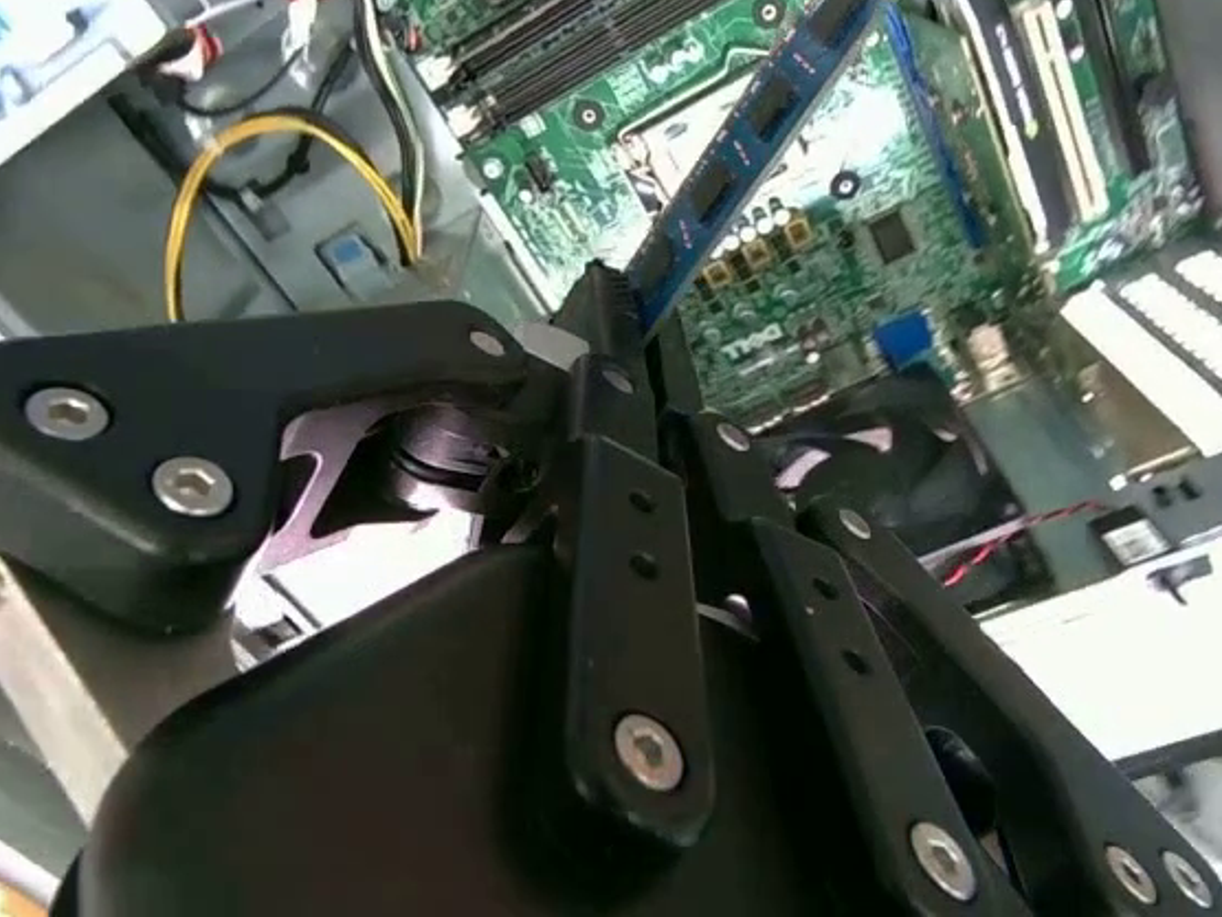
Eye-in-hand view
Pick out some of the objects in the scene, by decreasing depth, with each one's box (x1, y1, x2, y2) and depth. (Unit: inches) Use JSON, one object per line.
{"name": "black cooling fan", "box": [760, 369, 1020, 554], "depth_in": 12.0}
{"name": "yellow cable", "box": [165, 114, 418, 321], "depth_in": 11.7}

